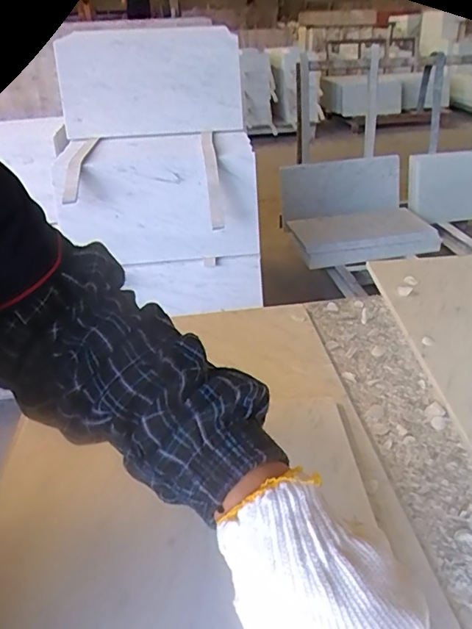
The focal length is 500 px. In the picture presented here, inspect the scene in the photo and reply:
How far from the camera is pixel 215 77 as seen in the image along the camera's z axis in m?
1.569

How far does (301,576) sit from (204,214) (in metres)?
1.308

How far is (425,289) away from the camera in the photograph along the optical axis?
68.7cm

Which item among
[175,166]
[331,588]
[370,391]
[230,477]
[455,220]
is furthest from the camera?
[455,220]

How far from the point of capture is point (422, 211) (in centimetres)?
238.1

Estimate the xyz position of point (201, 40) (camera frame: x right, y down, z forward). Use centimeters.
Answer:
(-11.0, -86.2, 157.1)

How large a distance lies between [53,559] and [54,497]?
0.056 m

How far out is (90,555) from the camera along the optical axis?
14.65 inches

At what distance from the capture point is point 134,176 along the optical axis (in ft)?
4.760

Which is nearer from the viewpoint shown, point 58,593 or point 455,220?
point 58,593

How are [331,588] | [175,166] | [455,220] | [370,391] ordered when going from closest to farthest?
1. [331,588]
2. [370,391]
3. [175,166]
4. [455,220]

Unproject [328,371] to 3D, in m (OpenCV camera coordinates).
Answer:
(0.102, 0.063, 0.553)

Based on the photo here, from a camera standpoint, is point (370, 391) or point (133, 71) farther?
point (133, 71)

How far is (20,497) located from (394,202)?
2.211m

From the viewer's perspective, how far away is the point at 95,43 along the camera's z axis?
1.585 m

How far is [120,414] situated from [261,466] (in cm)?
8.5

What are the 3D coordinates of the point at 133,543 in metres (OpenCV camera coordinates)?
(-0.078, 0.173, 0.377)

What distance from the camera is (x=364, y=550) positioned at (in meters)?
0.243

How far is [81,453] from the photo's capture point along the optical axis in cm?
45.1

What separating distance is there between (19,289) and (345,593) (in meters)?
0.223

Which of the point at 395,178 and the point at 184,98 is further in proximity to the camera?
the point at 395,178

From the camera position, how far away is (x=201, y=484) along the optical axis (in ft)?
0.850

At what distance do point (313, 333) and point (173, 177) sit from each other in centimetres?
96.8
